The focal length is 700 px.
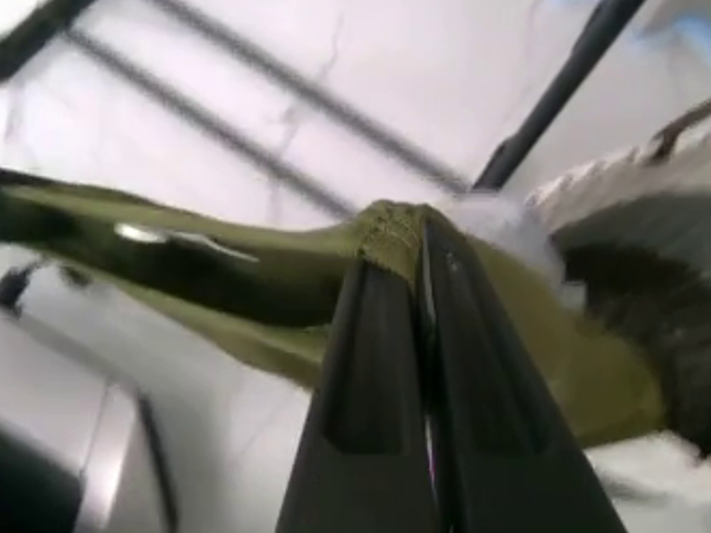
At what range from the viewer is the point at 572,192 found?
61.9cm

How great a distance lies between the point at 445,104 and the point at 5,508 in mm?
866

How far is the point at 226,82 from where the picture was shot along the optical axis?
43.94 inches

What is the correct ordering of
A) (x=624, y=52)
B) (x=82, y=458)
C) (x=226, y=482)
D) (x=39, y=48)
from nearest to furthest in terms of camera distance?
(x=82, y=458) → (x=226, y=482) → (x=39, y=48) → (x=624, y=52)

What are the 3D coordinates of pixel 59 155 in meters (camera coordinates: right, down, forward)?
(-0.442, -0.165, 1.031)

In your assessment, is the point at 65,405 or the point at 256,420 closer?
the point at 65,405

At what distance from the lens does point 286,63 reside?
1.148 metres

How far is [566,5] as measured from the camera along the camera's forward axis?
50.38 inches

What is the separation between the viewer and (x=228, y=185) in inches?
41.45

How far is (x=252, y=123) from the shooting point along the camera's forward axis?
3.600 feet

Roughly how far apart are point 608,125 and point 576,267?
0.356 meters

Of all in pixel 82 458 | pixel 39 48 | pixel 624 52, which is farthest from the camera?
pixel 624 52

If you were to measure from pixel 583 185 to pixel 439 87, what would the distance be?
60.9 centimetres

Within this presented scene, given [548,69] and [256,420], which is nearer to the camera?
[256,420]

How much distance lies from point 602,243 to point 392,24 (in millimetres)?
553

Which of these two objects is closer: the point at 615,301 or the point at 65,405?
the point at 65,405

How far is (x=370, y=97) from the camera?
3.763 ft

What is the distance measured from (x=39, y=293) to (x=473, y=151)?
69.3 centimetres

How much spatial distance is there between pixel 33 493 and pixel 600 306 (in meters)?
0.780

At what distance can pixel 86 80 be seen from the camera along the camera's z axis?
108.0 cm

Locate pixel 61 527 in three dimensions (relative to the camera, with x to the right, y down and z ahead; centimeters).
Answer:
(-26.7, 23.7, 62.8)

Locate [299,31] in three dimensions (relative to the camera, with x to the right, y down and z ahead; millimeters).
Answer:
(-95, -399, 1174)

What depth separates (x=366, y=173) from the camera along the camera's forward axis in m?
1.095
